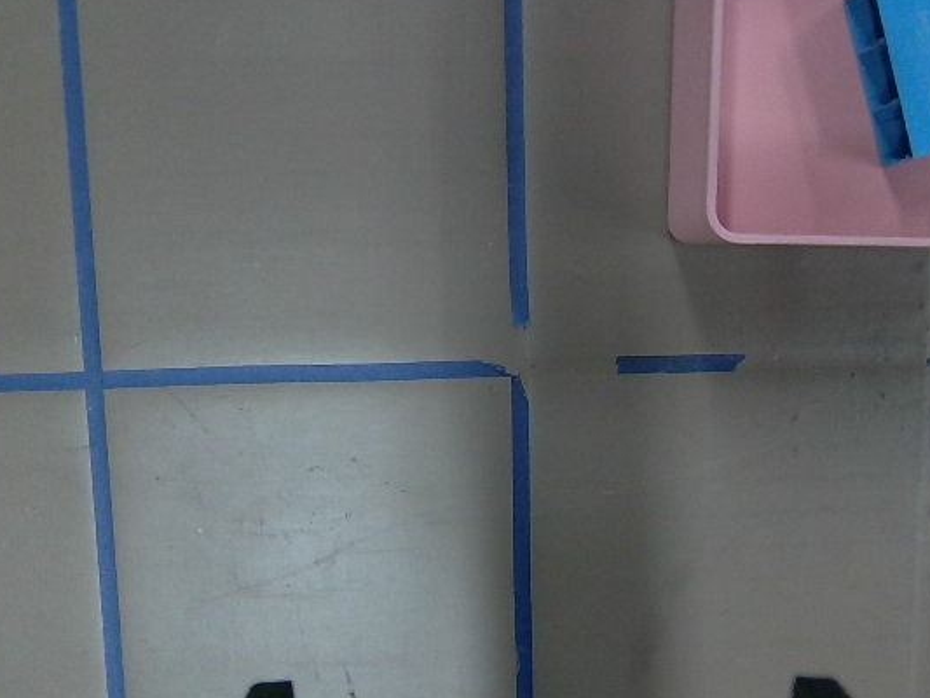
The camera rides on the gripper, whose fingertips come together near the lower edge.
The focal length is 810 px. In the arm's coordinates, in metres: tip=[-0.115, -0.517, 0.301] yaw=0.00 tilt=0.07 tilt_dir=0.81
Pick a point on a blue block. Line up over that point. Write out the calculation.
Blue block: at (920, 56)
Spot straight below the gripper: (486, 464)
Gap right in the image ≈ 0.227 m
Gap up in the image ≈ 0.213 m
Image right, in the arm's axes = (cos(yaw), sin(yaw)) = (cos(0.00), sin(0.00)) = (1.000, 0.000)
Image up, in the arm's axes = (-sin(yaw), cos(yaw)) = (0.000, 1.000)
Move = gap right · image right + gap up · image up = 0.227 · (1.000, 0.000) + 0.213 · (0.000, 1.000) = (0.227, 0.213) m
Goal = tip + move = (-0.115, -0.517) + (0.227, 0.213) = (0.112, -0.304) m
Length of the move = √(0.227² + 0.213²) = 0.311 m
Lined up to begin with (within 0.02 m)? 0.311 ≥ 0.02, so no
